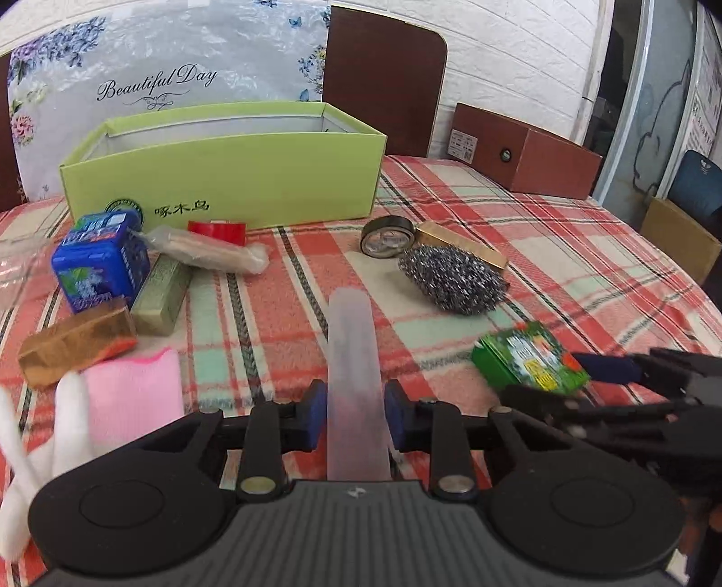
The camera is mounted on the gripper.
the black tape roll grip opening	4 cm
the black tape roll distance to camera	27 cm
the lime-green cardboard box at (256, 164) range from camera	24 cm
